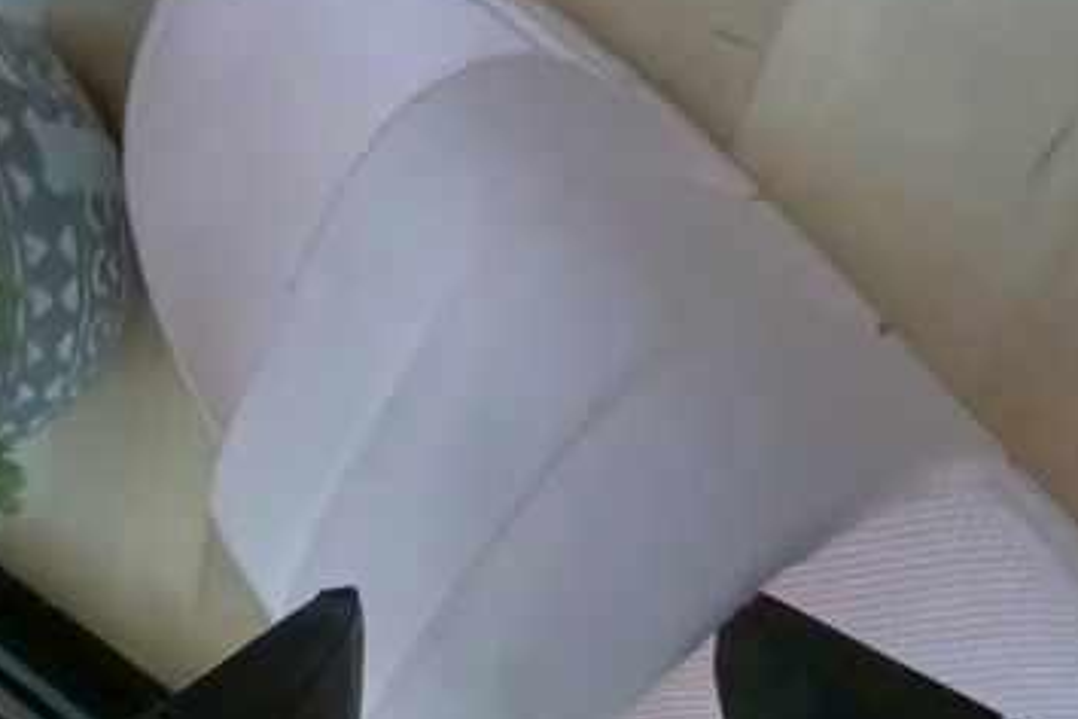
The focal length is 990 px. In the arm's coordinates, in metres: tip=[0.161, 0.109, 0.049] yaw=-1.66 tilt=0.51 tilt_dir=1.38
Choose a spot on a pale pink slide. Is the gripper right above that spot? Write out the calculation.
Pale pink slide: pixel (583, 425)
Going straight down, the gripper lands at: (548, 608)
Gap right in the picture ≈ 0.001 m
Gap up in the picture ≈ 0.021 m
Picture right, in the arm's axes = (cos(yaw), sin(yaw)) = (cos(-1.66), sin(-1.66)) = (-0.089, -0.996)
Picture up, in the arm's axes = (-sin(yaw), cos(yaw)) = (0.996, -0.089)
Move = gap right × picture right + gap up × picture up = 0.001 × (-0.089, -0.996) + 0.021 × (0.996, -0.089) = (0.021, -0.003) m
New position = tip + move = (0.161, 0.109) + (0.021, -0.003) = (0.182, 0.106) m
Length of the move = √(0.021² + (-0.003)²) = 0.021 m
Lined up (within 0.02 m)? 0.021 ≥ 0.02, so no
